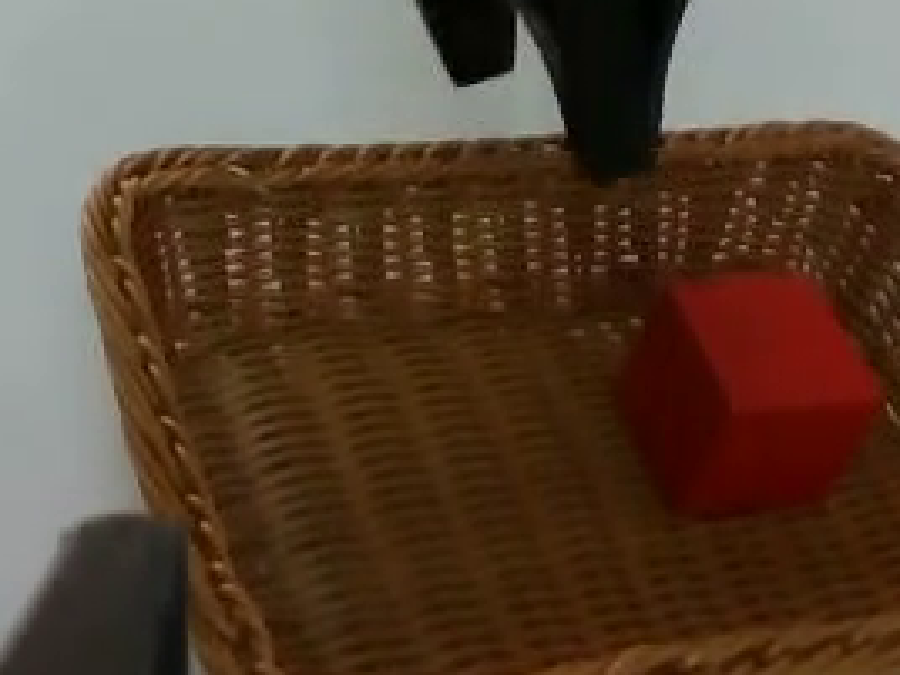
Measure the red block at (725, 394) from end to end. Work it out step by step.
Actual size ≈ 7.4 cm
Opposite edges: (623, 407), (873, 376)
Size in the image = √((873 - 623)² + (407 - 376)²) = 252 px
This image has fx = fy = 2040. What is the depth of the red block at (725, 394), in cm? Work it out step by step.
Depth = focal length · actual size / size in the image = 2040 · 7.4 / 252 = 59.9 cm
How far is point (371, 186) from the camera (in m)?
0.617
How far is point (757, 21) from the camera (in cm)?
83.2
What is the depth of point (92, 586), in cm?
10.4
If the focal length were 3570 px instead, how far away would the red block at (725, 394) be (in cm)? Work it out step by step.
Depth = focal length · actual size / size in the image = 3570 · 7.4 / 252 = 104.8 cm
